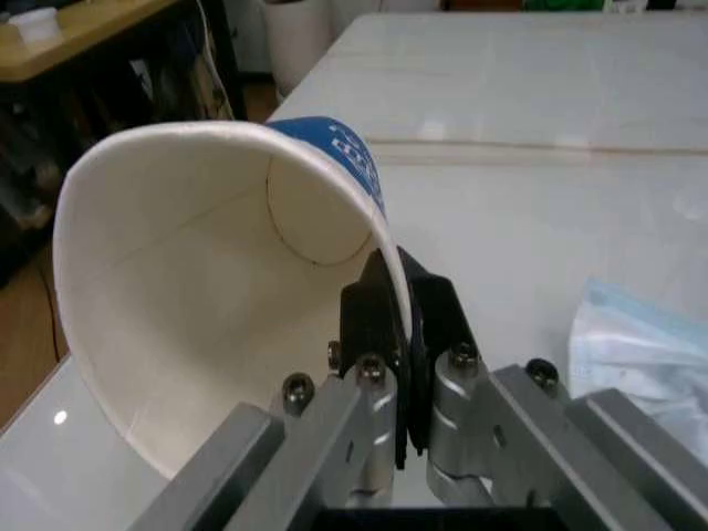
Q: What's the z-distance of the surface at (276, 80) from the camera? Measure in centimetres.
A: Around 214.6 centimetres.
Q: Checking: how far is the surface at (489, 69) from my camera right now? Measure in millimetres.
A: Around 458 millimetres.
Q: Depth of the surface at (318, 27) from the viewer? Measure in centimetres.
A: Around 199.9 centimetres.
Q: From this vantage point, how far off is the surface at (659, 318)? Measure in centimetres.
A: Around 19.2 centimetres.
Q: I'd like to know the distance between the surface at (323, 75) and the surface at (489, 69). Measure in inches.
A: Around 8.7 inches.
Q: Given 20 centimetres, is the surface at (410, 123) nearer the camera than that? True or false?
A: False.
